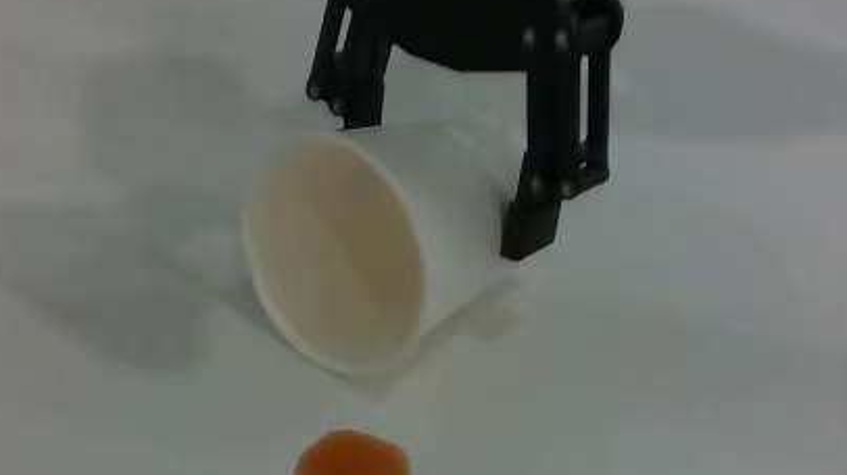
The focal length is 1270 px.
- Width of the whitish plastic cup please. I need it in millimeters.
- Approx. 78 mm.
